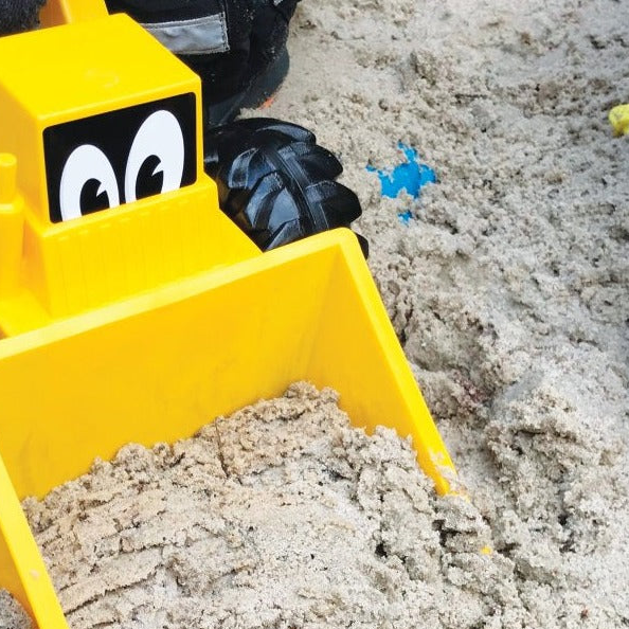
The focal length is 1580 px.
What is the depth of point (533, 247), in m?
1.053
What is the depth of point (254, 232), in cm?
89.4
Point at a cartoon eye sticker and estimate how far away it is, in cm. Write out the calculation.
Position in the image: (120, 157)
Endpoints: (47, 185), (196, 126)
Span in the image = sqrt((196 - 47)^2 + (185 - 126)^2) = 160 px
Real span ≈ 8.2 cm
Depth = focal length * real span / span in the image = 1580 * 8.2 / 160 = 81.0 cm
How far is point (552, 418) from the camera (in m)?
0.908
